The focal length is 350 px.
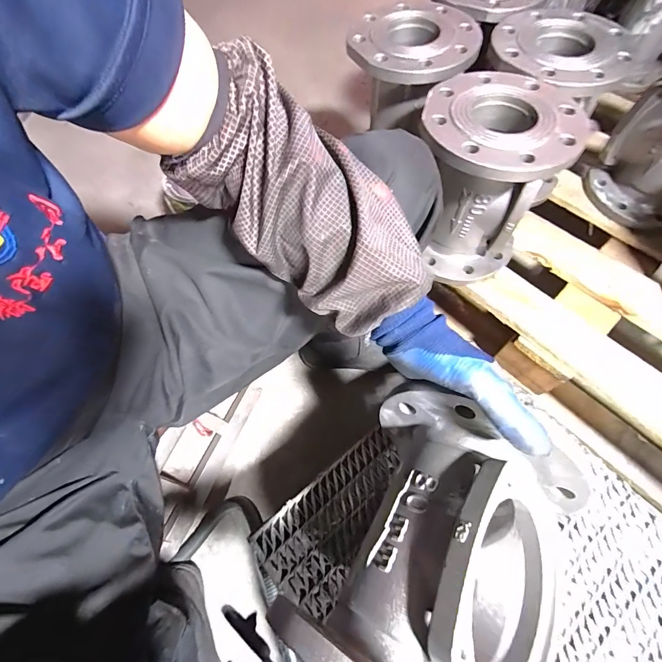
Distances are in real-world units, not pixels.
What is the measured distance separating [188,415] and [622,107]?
1.039 meters

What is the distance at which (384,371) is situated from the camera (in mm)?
703

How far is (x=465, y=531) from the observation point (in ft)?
0.763

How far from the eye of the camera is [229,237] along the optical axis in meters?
0.332

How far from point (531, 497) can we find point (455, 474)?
2.76 inches

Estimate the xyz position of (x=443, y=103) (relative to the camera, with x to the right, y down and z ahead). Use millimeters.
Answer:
(143, -289, 442)

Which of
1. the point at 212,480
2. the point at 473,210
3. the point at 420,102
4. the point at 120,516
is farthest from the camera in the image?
the point at 212,480

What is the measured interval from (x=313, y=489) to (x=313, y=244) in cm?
31.2

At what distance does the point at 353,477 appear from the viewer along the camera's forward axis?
434mm

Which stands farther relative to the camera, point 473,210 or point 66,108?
point 473,210

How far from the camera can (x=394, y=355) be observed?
0.294 meters

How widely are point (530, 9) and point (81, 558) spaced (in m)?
0.887

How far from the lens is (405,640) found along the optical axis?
0.222 m

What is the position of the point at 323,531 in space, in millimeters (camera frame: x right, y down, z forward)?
(-9, 240, 416)

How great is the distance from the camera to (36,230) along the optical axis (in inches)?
6.16

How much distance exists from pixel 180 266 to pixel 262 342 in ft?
0.396

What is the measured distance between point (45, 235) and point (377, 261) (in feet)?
0.617

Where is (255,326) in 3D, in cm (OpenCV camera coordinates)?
(-8.1, -0.5, 37.5)

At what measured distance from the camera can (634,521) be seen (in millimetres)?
403

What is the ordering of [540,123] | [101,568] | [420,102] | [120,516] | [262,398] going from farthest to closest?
1. [262,398]
2. [420,102]
3. [540,123]
4. [120,516]
5. [101,568]

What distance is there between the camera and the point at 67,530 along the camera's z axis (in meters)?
0.294

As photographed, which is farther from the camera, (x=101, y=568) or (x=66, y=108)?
(x=101, y=568)

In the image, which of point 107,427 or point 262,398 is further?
point 262,398
